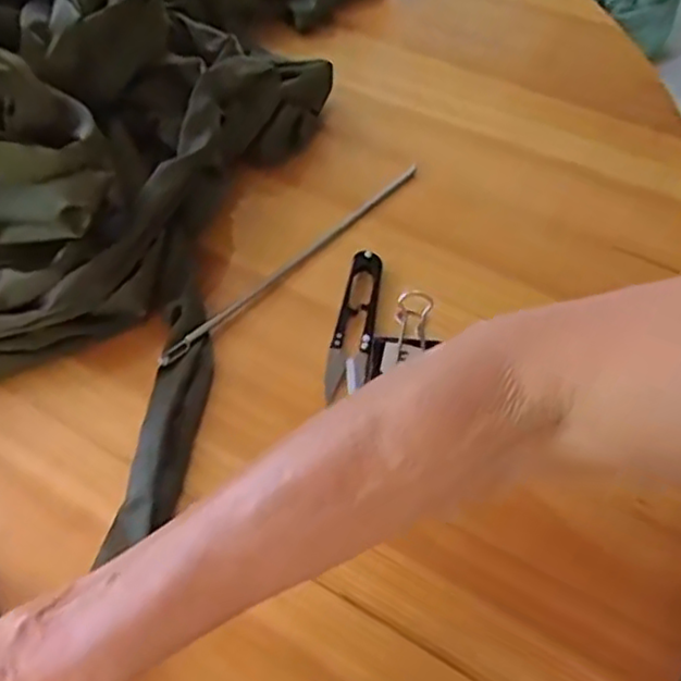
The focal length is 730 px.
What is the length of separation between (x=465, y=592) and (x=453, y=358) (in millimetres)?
124

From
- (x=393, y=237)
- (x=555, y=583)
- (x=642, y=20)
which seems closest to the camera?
(x=555, y=583)

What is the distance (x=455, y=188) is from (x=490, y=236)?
0.046 m

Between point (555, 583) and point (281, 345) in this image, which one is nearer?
point (555, 583)

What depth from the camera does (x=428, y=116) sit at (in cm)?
54.1

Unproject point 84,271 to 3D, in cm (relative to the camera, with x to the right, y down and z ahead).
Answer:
(-14.1, -3.8, 38.9)

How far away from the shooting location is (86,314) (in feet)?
1.326

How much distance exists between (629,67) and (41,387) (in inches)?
18.57

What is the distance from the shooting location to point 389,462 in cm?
26.4

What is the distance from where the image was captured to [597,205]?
0.488 m

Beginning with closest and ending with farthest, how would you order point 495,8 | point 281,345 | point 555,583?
point 555,583 < point 281,345 < point 495,8

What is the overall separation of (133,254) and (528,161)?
276 mm

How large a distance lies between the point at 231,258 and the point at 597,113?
28.4 centimetres

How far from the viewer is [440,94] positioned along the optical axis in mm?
549

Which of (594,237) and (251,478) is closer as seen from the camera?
(251,478)

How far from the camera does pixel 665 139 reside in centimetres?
51.6

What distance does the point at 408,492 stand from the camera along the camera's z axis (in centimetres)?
26.3

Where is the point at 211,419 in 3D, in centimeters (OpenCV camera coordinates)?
(-6.9, 4.2, 38.6)

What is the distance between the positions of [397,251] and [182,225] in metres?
0.132

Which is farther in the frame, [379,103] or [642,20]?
[642,20]

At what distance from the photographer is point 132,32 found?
17.77 inches

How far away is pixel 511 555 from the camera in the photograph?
353 millimetres

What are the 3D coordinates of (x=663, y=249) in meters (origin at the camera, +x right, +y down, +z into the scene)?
(0.191, -0.054, 0.458)
